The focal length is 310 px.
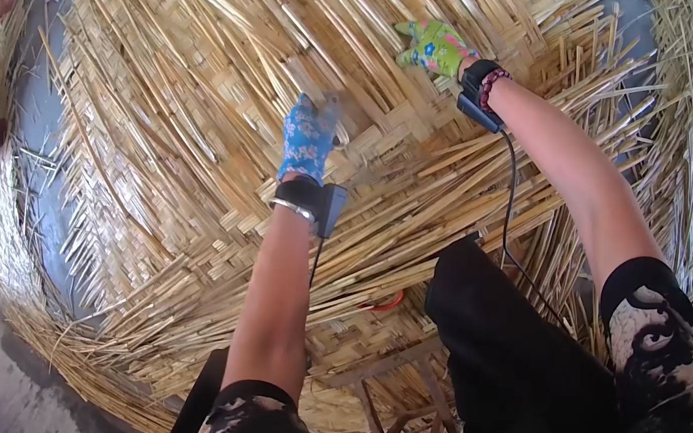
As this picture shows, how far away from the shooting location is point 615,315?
137 millimetres

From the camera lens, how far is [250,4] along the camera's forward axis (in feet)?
1.327

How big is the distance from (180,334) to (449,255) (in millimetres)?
616

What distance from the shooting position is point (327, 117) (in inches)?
14.17

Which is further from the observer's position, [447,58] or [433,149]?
[433,149]

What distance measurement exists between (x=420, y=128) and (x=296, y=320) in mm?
325

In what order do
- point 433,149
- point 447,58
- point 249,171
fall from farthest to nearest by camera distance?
point 249,171
point 433,149
point 447,58

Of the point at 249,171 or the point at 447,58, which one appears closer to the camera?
the point at 447,58

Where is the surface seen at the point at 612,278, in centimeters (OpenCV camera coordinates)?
(18.5, 4.6, 15.1)

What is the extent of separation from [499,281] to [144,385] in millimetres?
1211

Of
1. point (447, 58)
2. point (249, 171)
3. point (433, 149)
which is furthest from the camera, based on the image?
point (249, 171)

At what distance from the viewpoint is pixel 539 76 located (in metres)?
0.398

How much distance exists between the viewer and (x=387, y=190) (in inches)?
18.86

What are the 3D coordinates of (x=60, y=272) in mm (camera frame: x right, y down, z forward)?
(-958, 212, 689)

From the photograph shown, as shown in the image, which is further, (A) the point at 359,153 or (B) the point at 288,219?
(A) the point at 359,153

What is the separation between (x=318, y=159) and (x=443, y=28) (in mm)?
236

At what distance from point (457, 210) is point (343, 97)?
0.241m

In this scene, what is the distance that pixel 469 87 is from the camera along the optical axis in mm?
314

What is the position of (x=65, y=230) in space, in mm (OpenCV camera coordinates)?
(-801, 55, 606)

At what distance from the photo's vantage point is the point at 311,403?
2.452ft

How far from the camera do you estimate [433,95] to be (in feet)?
1.394

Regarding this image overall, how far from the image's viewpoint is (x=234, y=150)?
488 millimetres

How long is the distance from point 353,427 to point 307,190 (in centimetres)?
80.5
